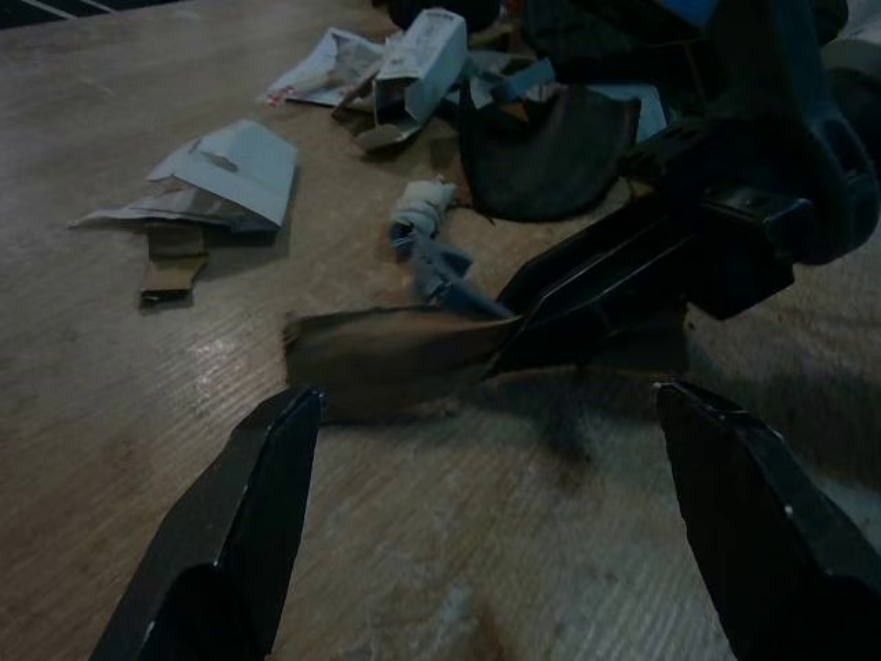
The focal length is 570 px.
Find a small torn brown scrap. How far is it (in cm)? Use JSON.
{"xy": [179, 255], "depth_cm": 23.7}
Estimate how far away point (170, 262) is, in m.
0.235
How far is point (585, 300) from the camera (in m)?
0.176
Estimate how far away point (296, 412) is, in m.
0.094
